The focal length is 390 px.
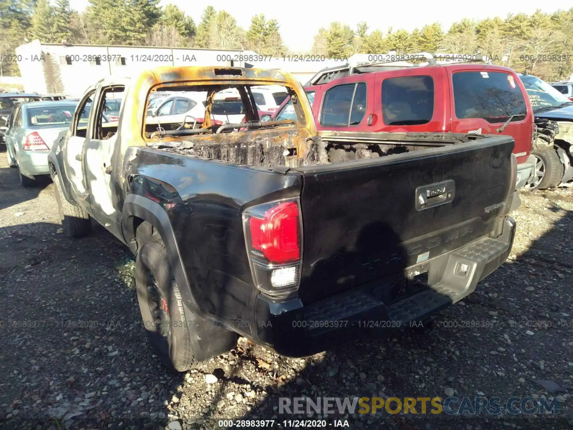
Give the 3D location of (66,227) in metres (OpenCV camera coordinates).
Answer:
(-2.98, 0.18, 5.34)

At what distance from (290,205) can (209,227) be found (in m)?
0.50

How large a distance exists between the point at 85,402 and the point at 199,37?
78241mm

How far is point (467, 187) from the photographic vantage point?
7.98 feet

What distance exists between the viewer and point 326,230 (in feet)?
6.14

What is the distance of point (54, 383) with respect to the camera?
261 centimetres

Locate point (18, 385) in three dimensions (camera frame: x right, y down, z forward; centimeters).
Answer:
(-177, 112, 261)

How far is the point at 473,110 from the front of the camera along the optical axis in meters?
4.92

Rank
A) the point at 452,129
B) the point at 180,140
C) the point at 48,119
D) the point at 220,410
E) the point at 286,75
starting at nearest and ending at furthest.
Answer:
the point at 220,410 < the point at 180,140 < the point at 286,75 < the point at 452,129 < the point at 48,119

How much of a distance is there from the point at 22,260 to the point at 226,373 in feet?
11.0

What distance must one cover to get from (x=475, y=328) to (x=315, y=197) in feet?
7.06

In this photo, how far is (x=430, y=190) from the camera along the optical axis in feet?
7.28

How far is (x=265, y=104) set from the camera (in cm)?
1249

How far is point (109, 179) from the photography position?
11.0 feet

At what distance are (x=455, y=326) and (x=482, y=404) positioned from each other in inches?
32.5

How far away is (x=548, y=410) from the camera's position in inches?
91.9

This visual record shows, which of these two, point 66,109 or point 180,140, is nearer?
point 180,140

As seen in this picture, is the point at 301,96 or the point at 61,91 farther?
the point at 61,91

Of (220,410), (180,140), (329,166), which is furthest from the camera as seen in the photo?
(180,140)

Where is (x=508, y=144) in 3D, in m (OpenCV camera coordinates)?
(1.51, -0.48, 2.69)

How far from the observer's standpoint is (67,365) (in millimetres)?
2793

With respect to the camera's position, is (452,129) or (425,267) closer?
(425,267)

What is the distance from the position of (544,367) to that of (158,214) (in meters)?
2.76
